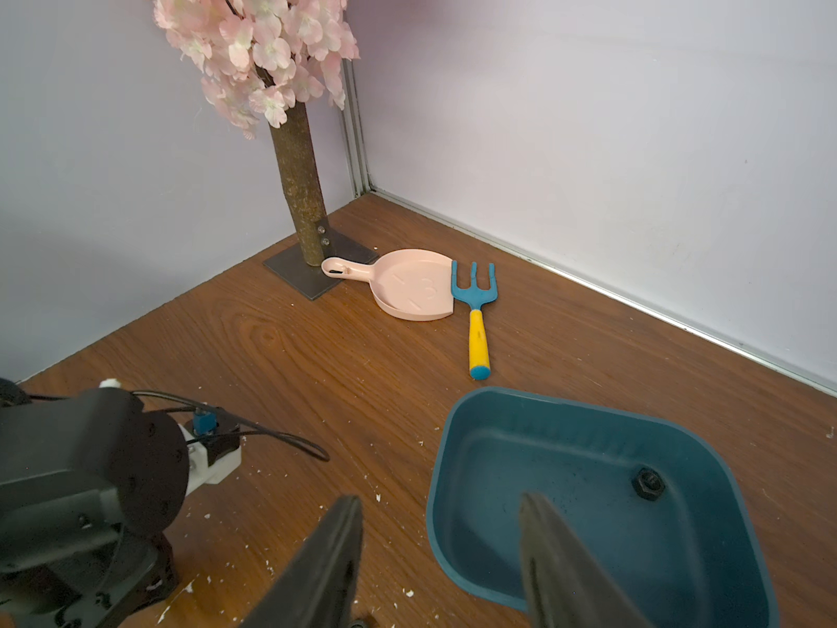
Q1. Project the fingertip-to-blossom tree located at (x=268, y=51) vector onto the approach axis: how long is it?
A. 367mm
B. 230mm
C. 144mm
A1. A

Q2. Looking at this wrist-camera photo, should the end effector go up or down to be pointed right at the blossom tree located at (x=268, y=51)?
A. up
B. down
A2. A

Q3. In this wrist-cam shot, is the blossom tree located at (x=268, y=51) on the left or the right side of the fingers?
A. right
B. left
A3. B

